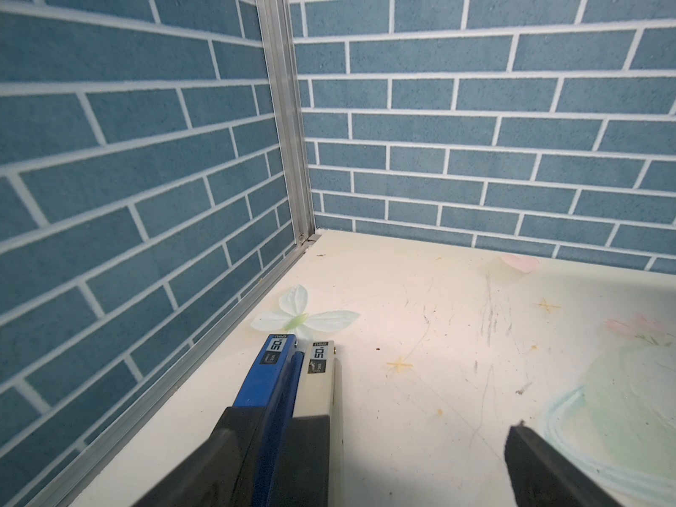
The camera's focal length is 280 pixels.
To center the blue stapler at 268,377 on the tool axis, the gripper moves 3.0 in to the left and 2.9 in down.
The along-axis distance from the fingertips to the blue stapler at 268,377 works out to 3.6 in.
